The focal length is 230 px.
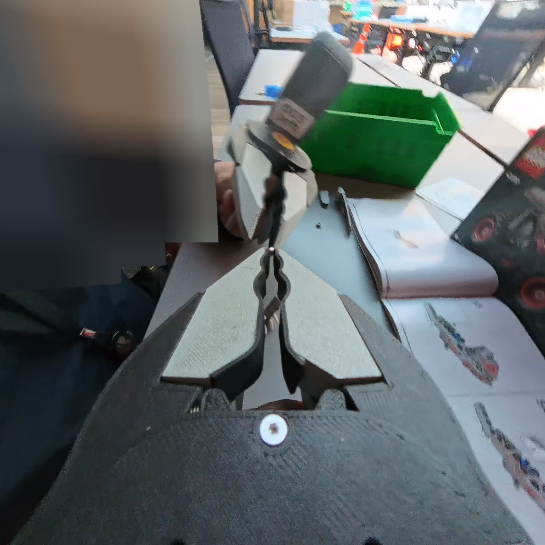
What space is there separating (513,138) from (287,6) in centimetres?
511.3

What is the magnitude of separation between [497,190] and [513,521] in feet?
1.041

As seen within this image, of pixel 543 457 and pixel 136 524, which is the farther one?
pixel 543 457

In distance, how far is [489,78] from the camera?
1129 mm

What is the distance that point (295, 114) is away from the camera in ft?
0.739

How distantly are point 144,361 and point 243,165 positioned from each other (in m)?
0.155

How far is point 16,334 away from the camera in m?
0.197

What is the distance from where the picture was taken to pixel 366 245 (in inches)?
11.31

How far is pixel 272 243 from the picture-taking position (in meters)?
0.160

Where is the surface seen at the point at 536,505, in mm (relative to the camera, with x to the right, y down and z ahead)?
(171, 151, 148)

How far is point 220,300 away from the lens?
0.092 meters

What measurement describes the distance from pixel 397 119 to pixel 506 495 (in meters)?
0.406

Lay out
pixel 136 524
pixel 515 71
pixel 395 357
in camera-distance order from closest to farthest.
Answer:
pixel 136 524 → pixel 395 357 → pixel 515 71

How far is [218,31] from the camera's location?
3.202 feet

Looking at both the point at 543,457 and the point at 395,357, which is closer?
the point at 395,357

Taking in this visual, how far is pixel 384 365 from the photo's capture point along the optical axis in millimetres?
68

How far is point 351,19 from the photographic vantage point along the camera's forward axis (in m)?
4.918

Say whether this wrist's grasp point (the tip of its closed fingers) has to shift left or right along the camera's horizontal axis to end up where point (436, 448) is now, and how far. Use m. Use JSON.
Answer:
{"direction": "right", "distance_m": 0.036}

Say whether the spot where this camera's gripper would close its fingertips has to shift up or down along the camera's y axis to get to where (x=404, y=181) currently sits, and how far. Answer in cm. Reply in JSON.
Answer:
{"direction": "up", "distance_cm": 14.4}

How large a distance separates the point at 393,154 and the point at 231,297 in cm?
40.0

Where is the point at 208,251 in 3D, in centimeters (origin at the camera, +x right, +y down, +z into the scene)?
(-8.3, -2.7, 29.6)

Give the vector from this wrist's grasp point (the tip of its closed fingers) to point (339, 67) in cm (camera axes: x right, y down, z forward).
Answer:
(5.5, -15.1, 3.1)

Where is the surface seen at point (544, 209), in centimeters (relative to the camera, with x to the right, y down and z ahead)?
(24.6, -5.7, 20.6)

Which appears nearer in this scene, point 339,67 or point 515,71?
point 339,67

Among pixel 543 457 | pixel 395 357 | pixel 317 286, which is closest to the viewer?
pixel 395 357

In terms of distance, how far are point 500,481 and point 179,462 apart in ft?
0.757

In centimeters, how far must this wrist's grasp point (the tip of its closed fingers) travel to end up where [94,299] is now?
24.2
